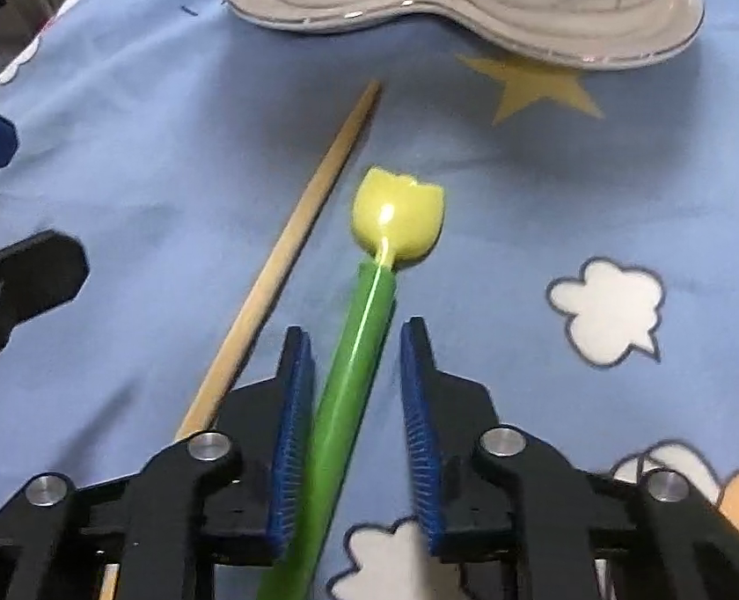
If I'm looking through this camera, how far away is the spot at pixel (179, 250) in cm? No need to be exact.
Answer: 15cm.
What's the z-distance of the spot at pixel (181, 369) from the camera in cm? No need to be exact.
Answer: 13cm.
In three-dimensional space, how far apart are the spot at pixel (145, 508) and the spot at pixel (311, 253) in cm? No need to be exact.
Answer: 9cm.
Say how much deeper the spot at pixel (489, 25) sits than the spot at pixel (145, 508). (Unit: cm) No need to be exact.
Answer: 8cm.
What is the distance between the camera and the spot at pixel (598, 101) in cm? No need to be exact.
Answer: 16cm.
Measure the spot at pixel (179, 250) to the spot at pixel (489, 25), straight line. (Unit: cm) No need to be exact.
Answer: 12cm.
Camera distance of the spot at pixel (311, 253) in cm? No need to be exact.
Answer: 14cm.
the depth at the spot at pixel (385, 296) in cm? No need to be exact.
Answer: 13cm.
